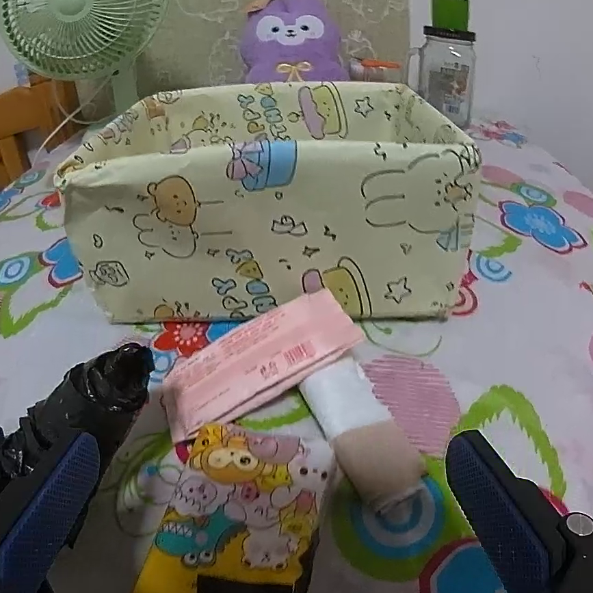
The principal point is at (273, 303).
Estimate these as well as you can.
1. Give the 3D coordinates of the pink packet relative to the camera origin, in metres, with the axis convention x right, y down, z forward.
(-0.012, 0.025, 0.179)
